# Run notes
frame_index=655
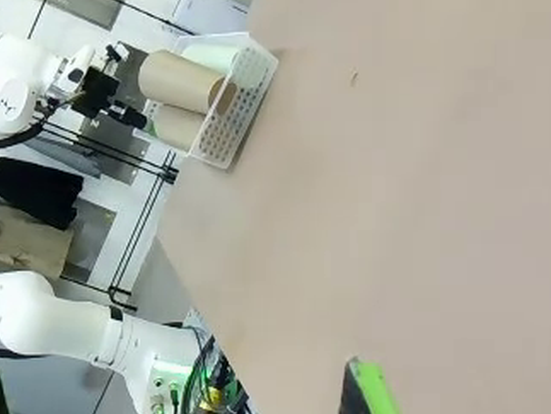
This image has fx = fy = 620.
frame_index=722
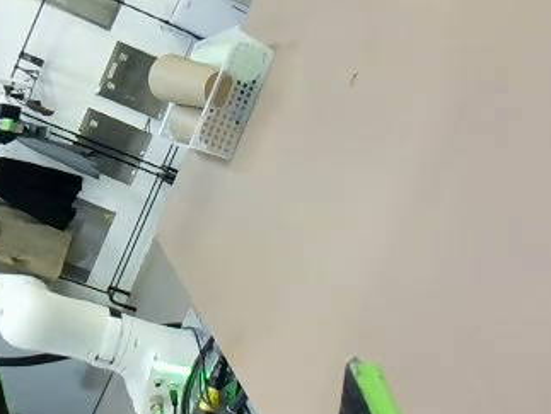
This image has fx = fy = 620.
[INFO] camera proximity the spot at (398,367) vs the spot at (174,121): spot at (398,367)
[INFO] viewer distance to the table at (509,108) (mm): 442
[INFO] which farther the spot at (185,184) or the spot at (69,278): spot at (69,278)
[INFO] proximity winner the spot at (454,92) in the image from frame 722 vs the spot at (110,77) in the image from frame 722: spot at (454,92) in the image from frame 722
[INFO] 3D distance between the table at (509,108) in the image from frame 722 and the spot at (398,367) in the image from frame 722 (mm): 209
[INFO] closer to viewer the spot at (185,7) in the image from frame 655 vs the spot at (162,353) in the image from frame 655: spot at (162,353) in the image from frame 655
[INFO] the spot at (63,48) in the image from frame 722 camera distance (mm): 3958
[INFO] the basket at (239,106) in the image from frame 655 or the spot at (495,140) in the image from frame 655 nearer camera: spot at (495,140) in the image from frame 655
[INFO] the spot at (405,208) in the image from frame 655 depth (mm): 520
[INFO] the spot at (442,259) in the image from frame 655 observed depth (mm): 454
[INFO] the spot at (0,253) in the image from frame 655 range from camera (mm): 3803
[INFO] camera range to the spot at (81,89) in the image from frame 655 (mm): 1048
